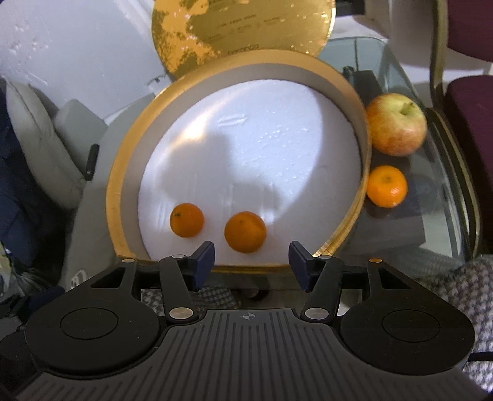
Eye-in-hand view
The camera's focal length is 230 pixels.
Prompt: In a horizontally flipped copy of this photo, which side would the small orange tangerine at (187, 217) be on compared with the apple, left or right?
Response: right

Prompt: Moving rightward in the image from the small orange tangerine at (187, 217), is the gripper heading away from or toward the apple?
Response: toward

